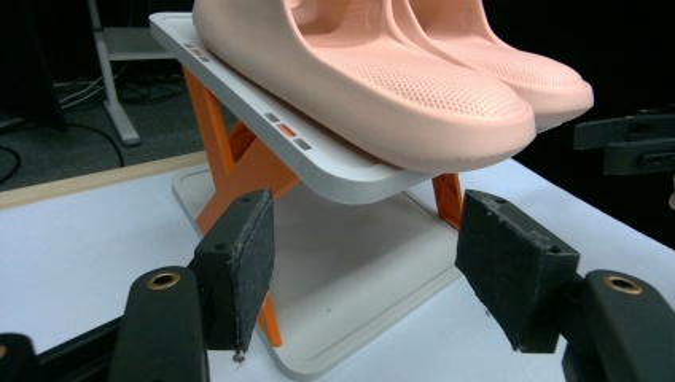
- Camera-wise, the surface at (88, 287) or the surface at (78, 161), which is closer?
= surface at (88, 287)
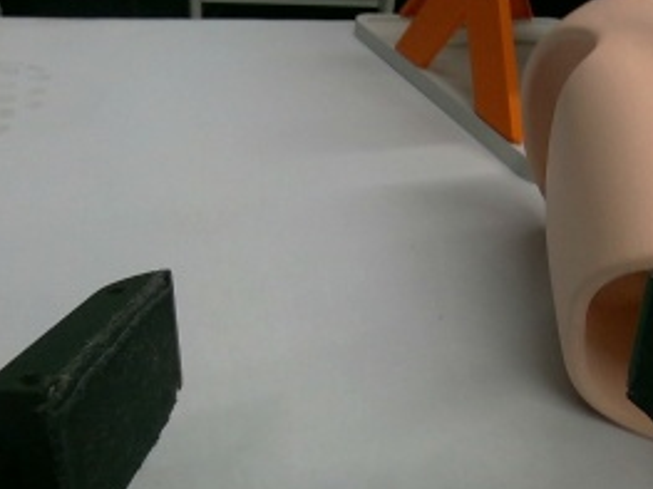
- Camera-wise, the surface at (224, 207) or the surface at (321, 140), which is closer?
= surface at (224, 207)
